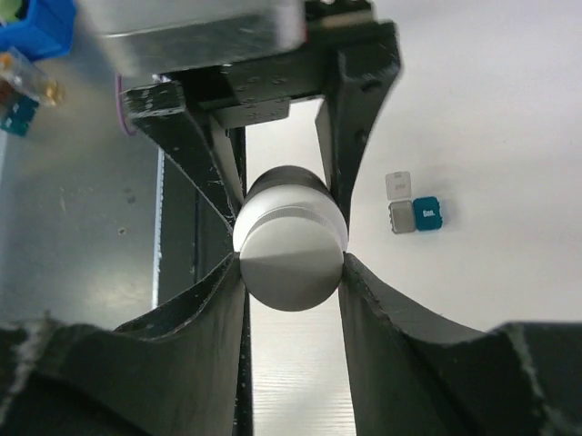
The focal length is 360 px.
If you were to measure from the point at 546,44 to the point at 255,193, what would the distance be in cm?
49.2

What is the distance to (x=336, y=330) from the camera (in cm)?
43.7

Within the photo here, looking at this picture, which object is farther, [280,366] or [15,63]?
[15,63]

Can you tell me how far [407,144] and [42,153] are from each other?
628mm

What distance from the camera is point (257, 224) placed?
135 millimetres

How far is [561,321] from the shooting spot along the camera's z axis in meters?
0.378

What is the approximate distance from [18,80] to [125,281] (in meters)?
0.390

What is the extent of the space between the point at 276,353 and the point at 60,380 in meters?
0.440

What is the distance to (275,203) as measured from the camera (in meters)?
0.149

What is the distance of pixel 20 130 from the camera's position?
656 mm

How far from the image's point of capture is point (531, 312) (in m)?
0.387

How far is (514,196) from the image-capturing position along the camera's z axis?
1.373 feet

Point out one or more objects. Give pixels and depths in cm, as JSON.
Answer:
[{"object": "containers", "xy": [416, 215], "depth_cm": 42.3}, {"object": "blue bin", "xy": [33, 25], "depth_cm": 61.1}]

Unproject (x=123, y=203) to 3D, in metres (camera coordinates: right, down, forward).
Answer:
(-0.272, -0.026, 0.561)

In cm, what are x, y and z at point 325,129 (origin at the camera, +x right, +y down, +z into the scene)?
(1.5, -4.5, 17.6)

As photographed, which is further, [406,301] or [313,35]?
[313,35]

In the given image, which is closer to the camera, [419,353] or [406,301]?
[419,353]

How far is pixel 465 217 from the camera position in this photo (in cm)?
42.7
